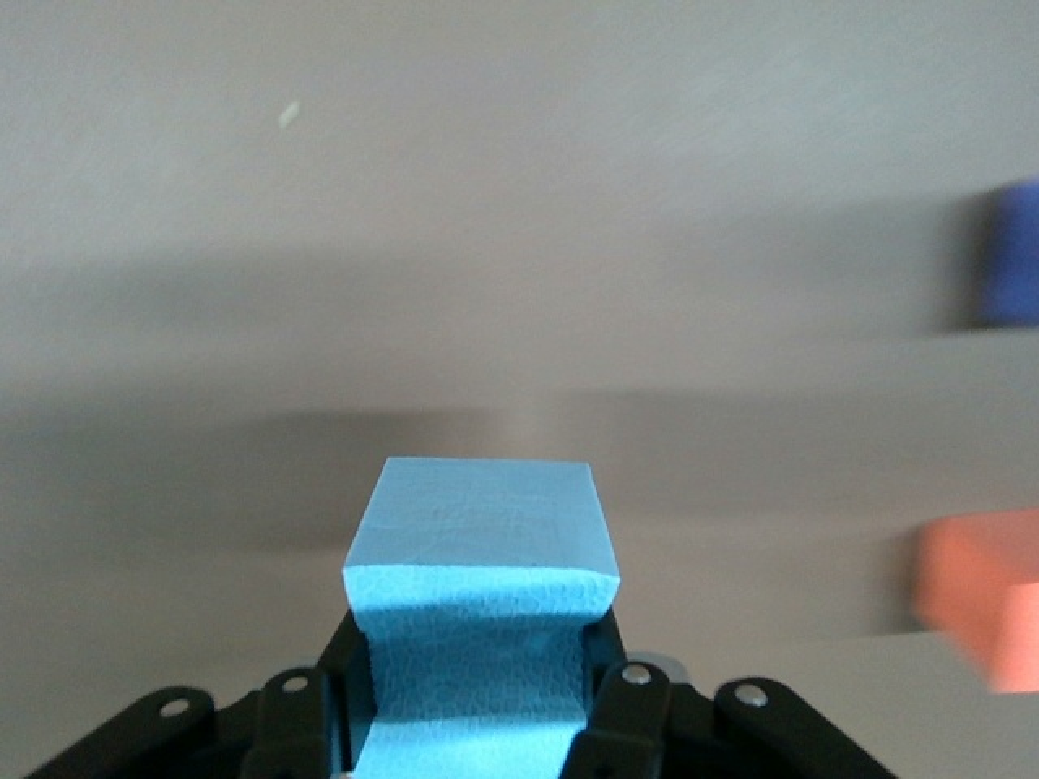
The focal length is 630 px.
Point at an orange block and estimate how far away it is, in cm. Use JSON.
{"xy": [979, 593], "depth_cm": 29.7}
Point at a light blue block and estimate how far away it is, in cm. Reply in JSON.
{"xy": [479, 560], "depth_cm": 13.0}
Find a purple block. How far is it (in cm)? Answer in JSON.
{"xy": [1013, 255], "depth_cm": 27.9}
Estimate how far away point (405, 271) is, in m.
0.274
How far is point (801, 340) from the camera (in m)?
0.292
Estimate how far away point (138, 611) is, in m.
0.318
